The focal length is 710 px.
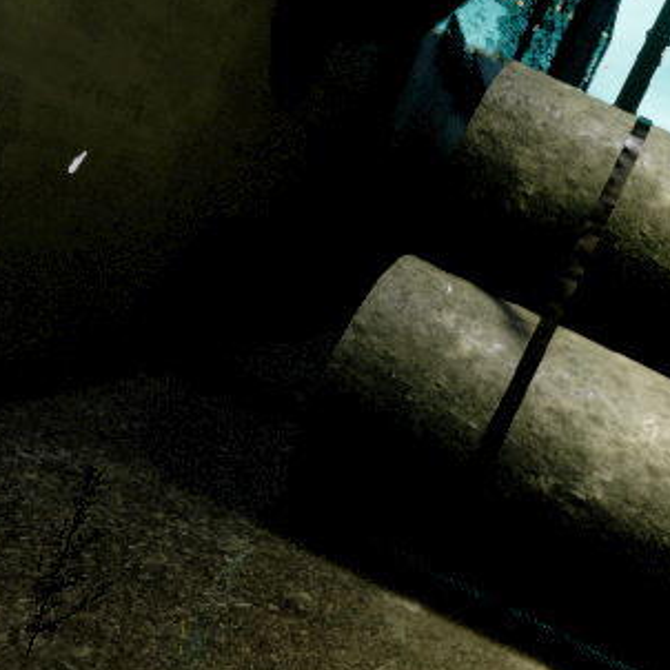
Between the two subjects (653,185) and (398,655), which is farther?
(653,185)

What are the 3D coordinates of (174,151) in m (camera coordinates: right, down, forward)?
(-1.20, -1.42, 6.17)

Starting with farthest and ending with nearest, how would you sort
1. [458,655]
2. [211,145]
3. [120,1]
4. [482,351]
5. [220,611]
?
[211,145] → [120,1] → [482,351] → [458,655] → [220,611]

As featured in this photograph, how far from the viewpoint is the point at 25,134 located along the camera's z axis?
15.5 feet

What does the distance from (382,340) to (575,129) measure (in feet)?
7.23

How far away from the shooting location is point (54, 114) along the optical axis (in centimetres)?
486

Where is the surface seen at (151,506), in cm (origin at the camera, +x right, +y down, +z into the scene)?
(-107, 108, 455)

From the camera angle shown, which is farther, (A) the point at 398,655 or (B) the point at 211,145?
(B) the point at 211,145

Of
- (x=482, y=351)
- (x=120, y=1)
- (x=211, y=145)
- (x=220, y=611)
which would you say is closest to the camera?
(x=220, y=611)

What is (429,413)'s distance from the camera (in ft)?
14.6

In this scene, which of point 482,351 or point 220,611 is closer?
point 220,611

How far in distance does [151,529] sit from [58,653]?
1186mm

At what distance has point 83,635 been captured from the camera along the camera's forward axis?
10.8 feet

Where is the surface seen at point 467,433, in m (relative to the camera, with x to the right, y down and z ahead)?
(0.86, 0.64, 4.37)

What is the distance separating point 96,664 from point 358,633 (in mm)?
1437

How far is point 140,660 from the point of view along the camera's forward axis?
325 cm

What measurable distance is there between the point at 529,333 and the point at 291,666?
102 inches

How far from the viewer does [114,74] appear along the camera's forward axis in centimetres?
517

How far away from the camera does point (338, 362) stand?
4.60m

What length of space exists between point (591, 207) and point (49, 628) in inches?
164

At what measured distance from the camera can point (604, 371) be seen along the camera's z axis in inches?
181

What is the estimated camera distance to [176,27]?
5.53 metres

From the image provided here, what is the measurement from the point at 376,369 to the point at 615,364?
5.52 ft
